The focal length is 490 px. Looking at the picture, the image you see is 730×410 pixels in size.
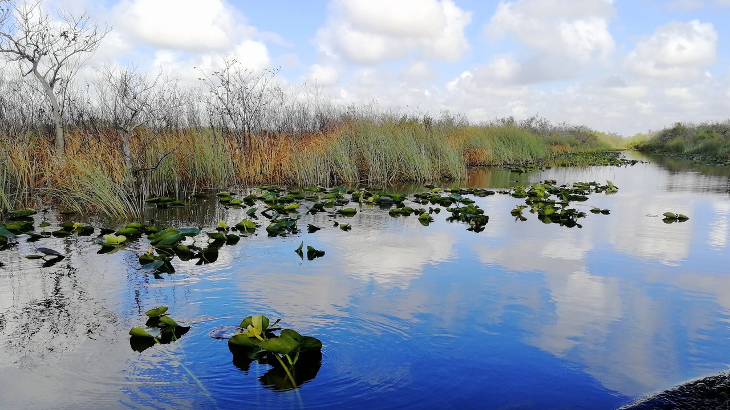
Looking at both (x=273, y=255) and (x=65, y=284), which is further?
(x=273, y=255)

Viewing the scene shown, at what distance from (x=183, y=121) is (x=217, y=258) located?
6.90 meters

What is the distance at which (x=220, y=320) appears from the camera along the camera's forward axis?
2.64m

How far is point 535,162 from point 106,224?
1617 centimetres

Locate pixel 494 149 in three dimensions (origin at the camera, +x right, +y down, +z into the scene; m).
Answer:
(4.52, -1.95, 17.02)

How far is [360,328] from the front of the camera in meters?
2.57

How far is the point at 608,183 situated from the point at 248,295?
893 cm

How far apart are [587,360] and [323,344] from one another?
4.06 feet

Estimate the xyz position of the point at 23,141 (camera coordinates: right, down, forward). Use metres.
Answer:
(-4.90, -0.92, 7.01)

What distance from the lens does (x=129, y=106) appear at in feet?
24.5

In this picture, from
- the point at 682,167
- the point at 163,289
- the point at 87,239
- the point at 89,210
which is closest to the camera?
the point at 163,289

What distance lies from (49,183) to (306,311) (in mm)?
5181

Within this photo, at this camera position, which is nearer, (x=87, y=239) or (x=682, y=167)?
(x=87, y=239)

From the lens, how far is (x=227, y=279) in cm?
341

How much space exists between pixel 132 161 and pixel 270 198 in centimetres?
192

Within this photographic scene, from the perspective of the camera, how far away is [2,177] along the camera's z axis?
6148mm

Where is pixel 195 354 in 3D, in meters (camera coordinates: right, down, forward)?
(-0.78, 0.69, 2.25)

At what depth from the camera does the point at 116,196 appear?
600 centimetres

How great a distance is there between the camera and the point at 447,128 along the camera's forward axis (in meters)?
16.1

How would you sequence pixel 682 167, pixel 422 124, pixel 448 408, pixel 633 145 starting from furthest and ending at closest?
1. pixel 633 145
2. pixel 682 167
3. pixel 422 124
4. pixel 448 408

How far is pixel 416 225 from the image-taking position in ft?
18.6

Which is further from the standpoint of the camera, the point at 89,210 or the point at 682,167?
the point at 682,167

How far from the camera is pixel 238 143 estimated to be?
991 centimetres
